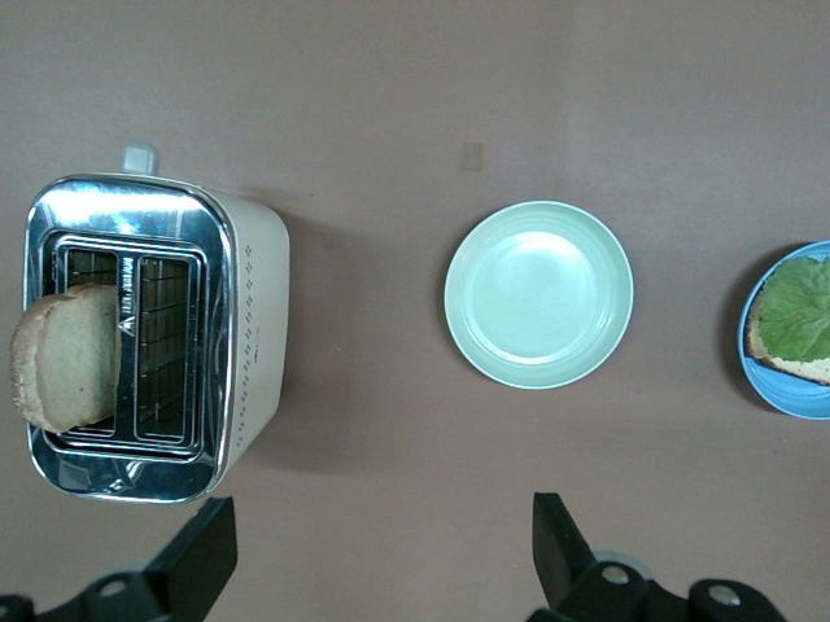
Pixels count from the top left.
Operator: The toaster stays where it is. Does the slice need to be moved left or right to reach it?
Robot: right
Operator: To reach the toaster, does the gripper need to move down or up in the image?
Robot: up
